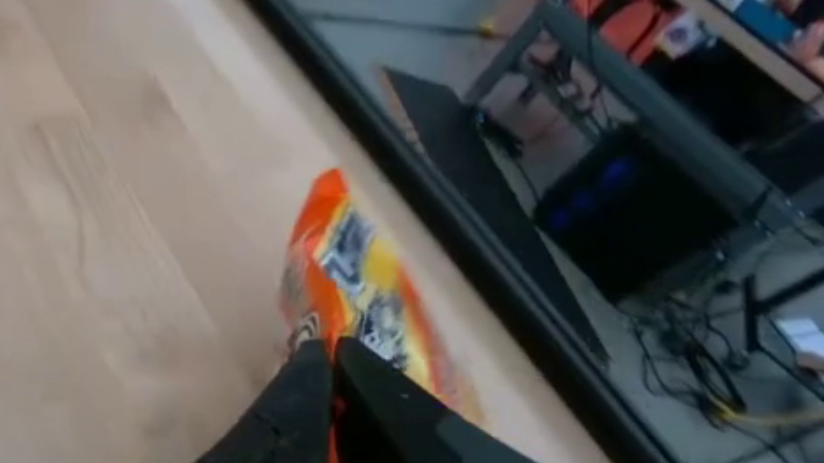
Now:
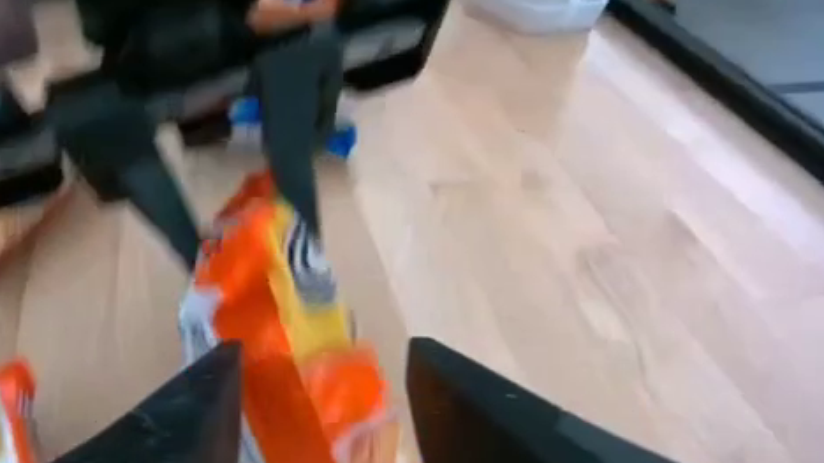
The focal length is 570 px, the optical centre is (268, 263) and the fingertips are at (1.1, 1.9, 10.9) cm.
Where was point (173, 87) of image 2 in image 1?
out of view
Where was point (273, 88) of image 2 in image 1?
out of view
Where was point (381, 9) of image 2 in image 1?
out of view
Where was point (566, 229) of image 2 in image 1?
[22, 94]
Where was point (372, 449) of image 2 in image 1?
out of view
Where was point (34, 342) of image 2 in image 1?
out of view
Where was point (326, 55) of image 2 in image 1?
out of view
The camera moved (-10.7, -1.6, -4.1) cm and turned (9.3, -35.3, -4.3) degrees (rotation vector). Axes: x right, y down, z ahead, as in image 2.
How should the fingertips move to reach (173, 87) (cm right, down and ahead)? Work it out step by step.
Match in image 1: out of view, so can't triangulate
Depth by eye ≈ 19.2 cm
Right of the camera = (x - centre x) · depth / focal length = (173 - 268) · 19.2 / 570 = -3.2 cm
Down from the camera = (y - centre y) · depth / focal length = (87 - 263) · 19.2 / 570 = -5.9 cm
From the fingertips = (right, down, depth) - fingertips = (-3.2, -5.9, 19.2) - (1.1, 1.9, 10.9) = (-4.3, -7.8, 8.3) cm
If I closed now, would that point be between the fingertips? no
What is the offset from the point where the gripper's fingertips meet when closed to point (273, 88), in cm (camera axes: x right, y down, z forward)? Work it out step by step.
Match in image 1: out of view, so can't triangulate
Depth by eye ≈ 17.8 cm
Right of the camera = (x - centre x) · depth / focal length = (273 - 268) · 17.8 / 570 = 0.2 cm
Down from the camera = (y - centre y) · depth / focal length = (88 - 263) · 17.8 / 570 = -5.5 cm
From the fingertips = (right, down, depth) - fingertips = (0.2, -5.5, 17.8) - (1.1, 1.9, 10.9) = (-0.9, -7.4, 6.9) cm
If I closed now, would that point be between the fingertips? no
